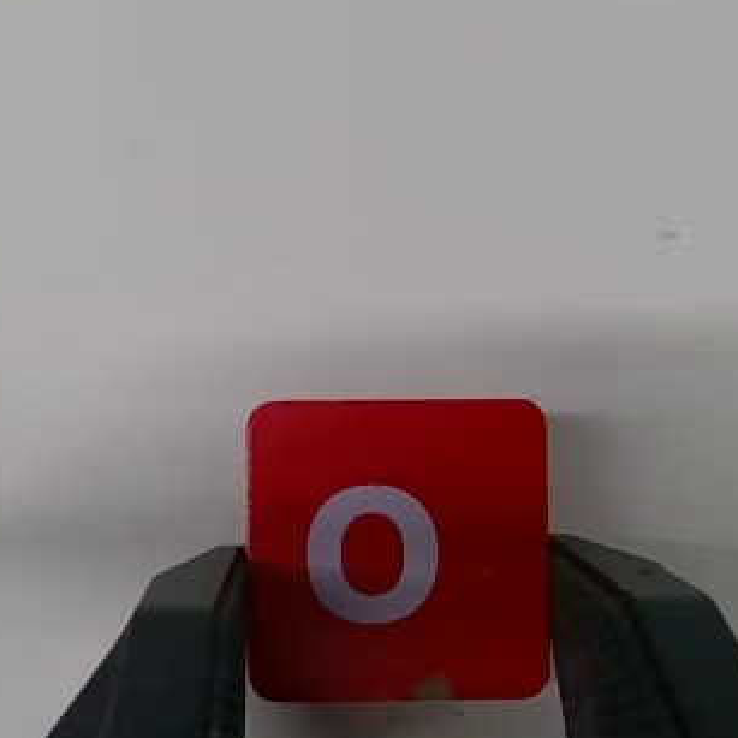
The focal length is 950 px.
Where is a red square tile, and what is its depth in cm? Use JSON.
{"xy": [397, 544], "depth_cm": 9.7}
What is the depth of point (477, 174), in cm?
13.5
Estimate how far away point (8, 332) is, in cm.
13.1
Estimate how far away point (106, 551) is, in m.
0.12
